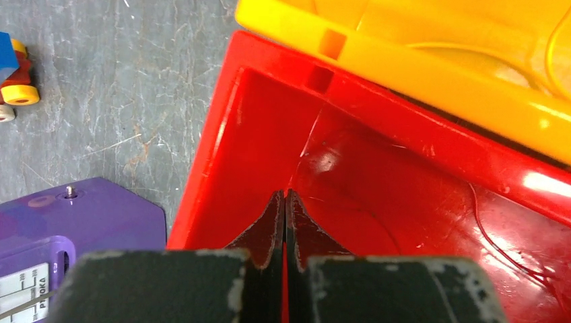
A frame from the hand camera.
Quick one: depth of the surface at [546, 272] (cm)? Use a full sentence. The scene depth at the surface at [546, 272] is 12.4 centimeters.
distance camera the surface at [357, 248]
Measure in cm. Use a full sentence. The surface at [357, 248] has a depth from the camera of 16.1 centimeters.
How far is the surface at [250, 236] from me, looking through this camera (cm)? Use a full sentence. The estimated depth of the surface at [250, 236] from the camera is 9.0 centimeters.
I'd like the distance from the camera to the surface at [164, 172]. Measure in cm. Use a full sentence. The distance between the lens and the surface at [164, 172] is 23.1 centimeters.
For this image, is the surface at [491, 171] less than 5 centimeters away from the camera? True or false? False.
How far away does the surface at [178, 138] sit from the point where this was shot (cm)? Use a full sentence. In this image, the depth of the surface at [178, 138] is roughly 22.0 centimeters.
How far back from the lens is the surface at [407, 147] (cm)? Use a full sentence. The picture puts the surface at [407, 147] at a depth of 7.3 centimeters.
